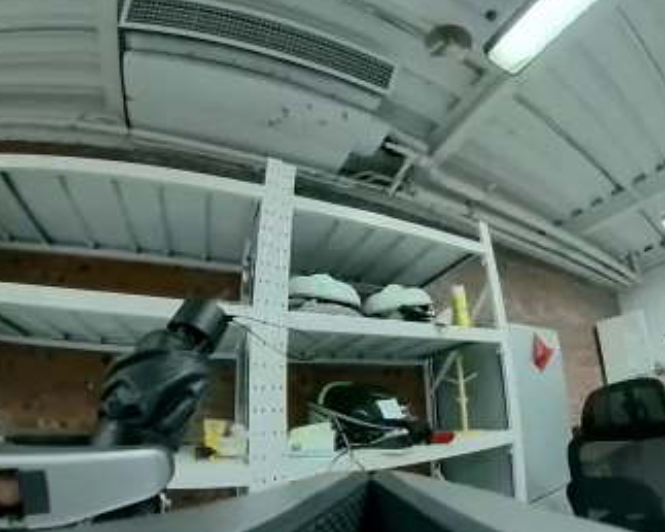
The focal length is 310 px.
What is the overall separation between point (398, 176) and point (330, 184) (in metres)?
0.416

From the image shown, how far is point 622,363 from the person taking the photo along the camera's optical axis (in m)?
2.340

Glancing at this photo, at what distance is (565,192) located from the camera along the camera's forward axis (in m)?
2.438

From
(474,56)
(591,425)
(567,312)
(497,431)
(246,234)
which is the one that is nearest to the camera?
(591,425)

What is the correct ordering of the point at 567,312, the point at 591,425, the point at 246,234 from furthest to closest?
the point at 567,312
the point at 246,234
the point at 591,425

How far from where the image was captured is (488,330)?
1150 millimetres

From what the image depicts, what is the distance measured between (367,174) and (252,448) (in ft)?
5.940

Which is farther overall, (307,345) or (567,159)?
(567,159)

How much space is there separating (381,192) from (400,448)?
157.5cm

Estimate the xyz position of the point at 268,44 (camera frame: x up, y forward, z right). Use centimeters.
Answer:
(99.2, 130.2, -30.2)

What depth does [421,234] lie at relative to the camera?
1.250 m

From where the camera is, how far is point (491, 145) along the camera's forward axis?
2097mm

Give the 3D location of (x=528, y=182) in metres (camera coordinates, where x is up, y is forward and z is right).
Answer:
(0.784, 2.401, 1.656)

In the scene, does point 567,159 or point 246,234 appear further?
point 567,159

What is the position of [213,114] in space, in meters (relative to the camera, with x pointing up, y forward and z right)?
(0.785, 1.560, -0.618)

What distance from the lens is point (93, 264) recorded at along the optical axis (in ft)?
4.411

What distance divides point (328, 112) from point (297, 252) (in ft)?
2.441

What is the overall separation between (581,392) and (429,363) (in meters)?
2.062

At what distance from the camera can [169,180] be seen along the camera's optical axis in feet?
3.081

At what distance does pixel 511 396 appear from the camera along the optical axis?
3.479ft

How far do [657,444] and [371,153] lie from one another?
6.098 feet

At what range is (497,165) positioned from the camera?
7.466ft

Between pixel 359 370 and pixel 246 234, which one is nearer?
pixel 246 234
